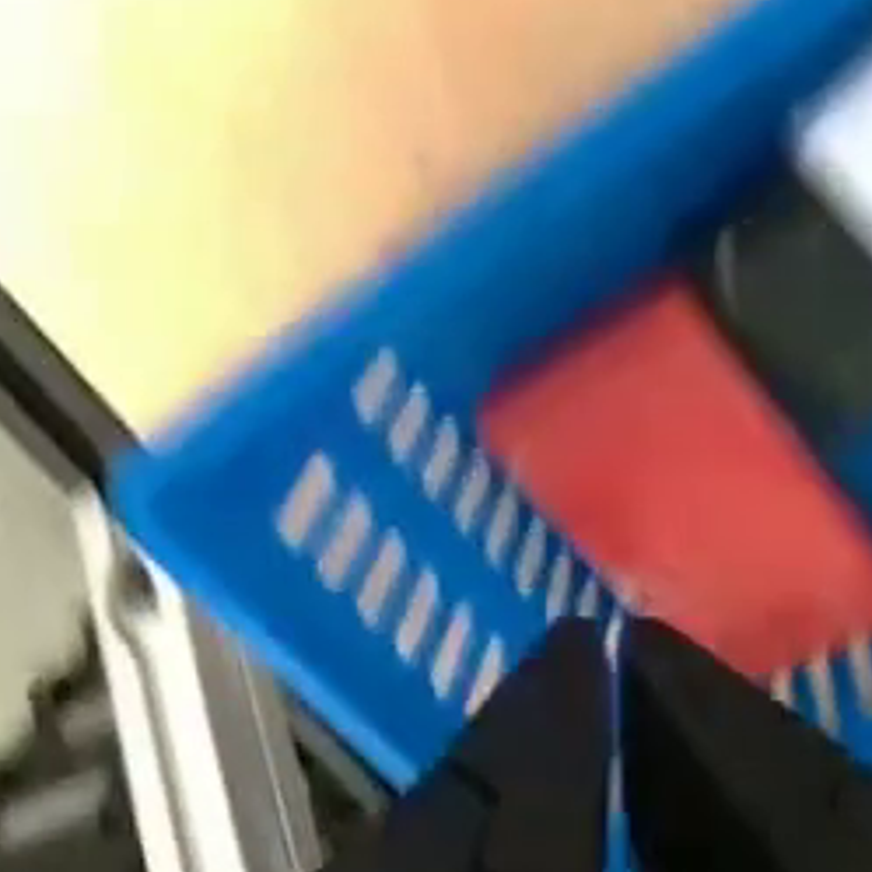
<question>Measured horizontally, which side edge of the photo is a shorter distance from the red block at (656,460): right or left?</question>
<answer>Right.</answer>
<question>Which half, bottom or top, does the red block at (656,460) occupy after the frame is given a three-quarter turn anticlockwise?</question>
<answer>Bottom.</answer>
